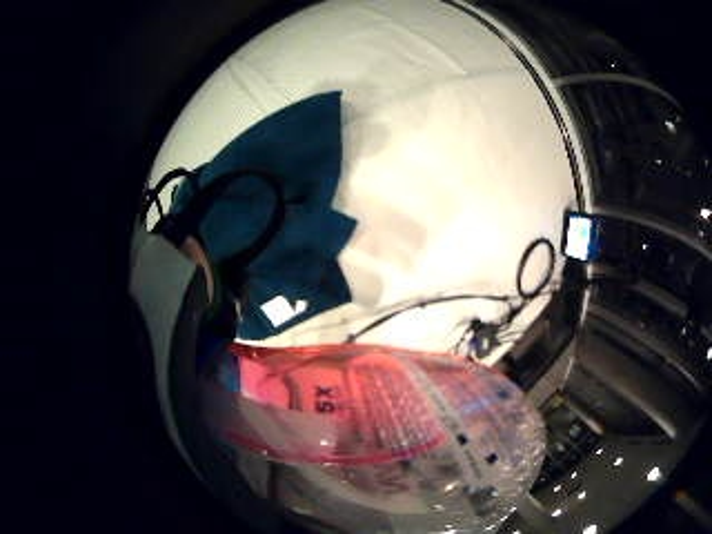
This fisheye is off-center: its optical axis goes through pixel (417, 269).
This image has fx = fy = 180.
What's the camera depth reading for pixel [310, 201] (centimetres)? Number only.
16.9
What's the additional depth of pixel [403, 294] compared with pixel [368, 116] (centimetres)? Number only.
10.2
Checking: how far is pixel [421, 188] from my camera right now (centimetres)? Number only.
22.3
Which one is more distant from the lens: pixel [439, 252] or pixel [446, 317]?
pixel [446, 317]
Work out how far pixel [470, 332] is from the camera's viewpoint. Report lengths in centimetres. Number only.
36.3
